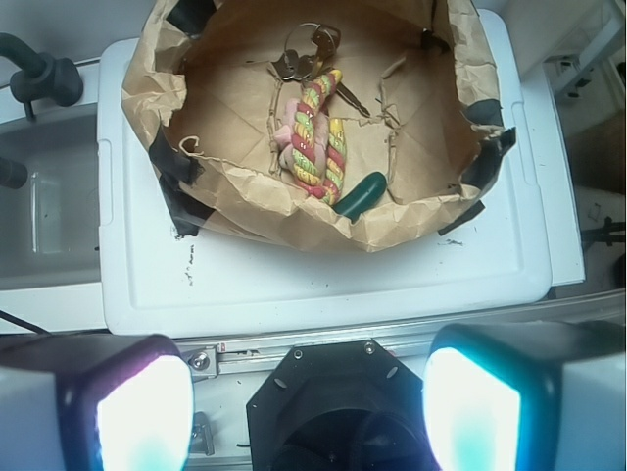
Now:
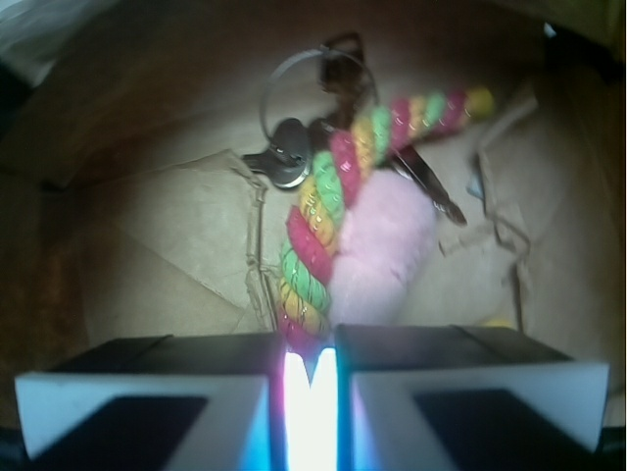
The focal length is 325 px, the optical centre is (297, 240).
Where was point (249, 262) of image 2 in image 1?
[270, 113]
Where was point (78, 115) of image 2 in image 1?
[208, 28]
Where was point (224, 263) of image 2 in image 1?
[258, 113]
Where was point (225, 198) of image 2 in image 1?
[262, 84]
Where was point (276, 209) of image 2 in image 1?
[286, 92]
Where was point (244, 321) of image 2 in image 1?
[264, 139]
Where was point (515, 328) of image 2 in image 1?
[387, 162]
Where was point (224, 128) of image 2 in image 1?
[267, 51]
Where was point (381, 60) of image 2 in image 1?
[345, 33]
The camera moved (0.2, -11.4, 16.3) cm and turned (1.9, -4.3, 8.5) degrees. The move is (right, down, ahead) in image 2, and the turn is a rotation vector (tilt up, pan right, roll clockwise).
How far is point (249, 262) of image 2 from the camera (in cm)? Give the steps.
Match in image 1: (270, 113)
Lens distortion: small
Without the rotation = (270, 113) rotated by (-1.9, 4.3, -8.5) degrees = (277, 129)
Shift in y = 129 - 262 = -133 px
Pixels from centre = 129 - 240 = -111 px
Depth = (focal length * move down - pixels from centre * move ahead) / shift = (325 * (-11.4) - (-111) * 16.3) / (-133) = (-3705 - (-1809.3)) / (-133) = -1895.7 / (-133) = 14.3 cm
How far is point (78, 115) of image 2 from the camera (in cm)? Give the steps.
Match in image 1: (208, 28)
Lens distortion: too large to triangulate
Depth by eye ~ 11.7 cm
